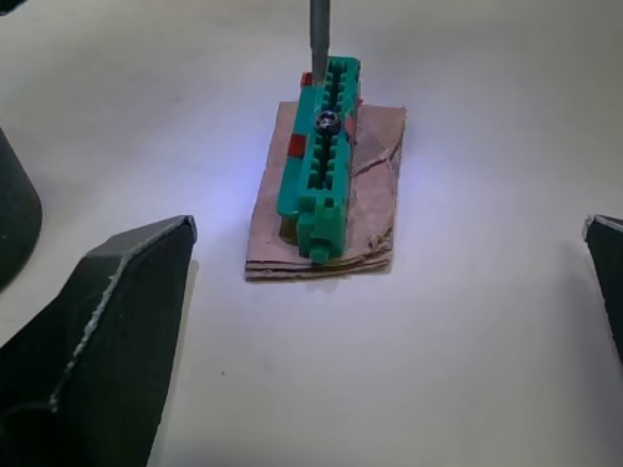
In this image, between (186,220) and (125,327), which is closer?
(125,327)

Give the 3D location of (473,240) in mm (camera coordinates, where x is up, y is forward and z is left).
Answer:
(-1, 112, -32)

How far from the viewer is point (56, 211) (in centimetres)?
12.4

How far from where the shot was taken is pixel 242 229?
0.118m

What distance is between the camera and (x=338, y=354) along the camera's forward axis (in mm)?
99

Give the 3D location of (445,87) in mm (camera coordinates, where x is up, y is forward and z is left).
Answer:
(37, 143, -34)

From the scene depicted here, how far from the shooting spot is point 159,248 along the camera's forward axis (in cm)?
8.5

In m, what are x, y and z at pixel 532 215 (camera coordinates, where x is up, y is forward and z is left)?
(0.004, 0.116, -0.045)

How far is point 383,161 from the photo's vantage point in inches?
4.73

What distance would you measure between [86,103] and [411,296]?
0.096 m

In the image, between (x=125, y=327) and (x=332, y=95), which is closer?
(x=125, y=327)

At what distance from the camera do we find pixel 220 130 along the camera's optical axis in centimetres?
13.7

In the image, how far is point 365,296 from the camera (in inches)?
4.16

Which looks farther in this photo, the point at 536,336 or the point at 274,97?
the point at 274,97

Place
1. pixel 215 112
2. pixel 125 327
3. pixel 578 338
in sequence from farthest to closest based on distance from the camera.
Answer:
pixel 215 112 → pixel 578 338 → pixel 125 327

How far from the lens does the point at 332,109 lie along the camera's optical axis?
0.373 ft

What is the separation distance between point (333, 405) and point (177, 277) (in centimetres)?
3.2

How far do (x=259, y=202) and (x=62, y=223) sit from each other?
41 millimetres

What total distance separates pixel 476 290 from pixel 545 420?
0.025m

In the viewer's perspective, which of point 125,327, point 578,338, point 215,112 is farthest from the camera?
point 215,112

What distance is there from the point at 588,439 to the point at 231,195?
0.080m

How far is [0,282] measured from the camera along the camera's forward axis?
10.9 centimetres
